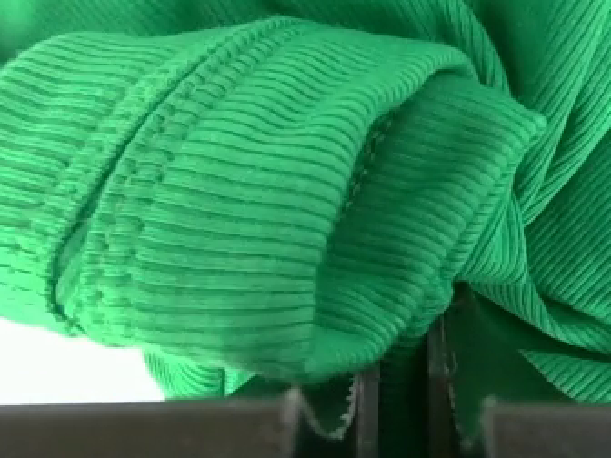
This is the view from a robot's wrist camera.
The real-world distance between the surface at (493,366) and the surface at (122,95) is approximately 5.6 cm.
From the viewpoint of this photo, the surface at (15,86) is 9.3 cm away.
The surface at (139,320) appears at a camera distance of 8.0 cm.
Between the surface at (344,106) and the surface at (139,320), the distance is 3.5 cm.
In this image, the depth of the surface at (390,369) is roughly 9.9 cm.
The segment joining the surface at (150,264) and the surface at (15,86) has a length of 3.1 cm.
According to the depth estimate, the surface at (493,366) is 8.7 cm from the camera.
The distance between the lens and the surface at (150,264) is 8.0 cm.
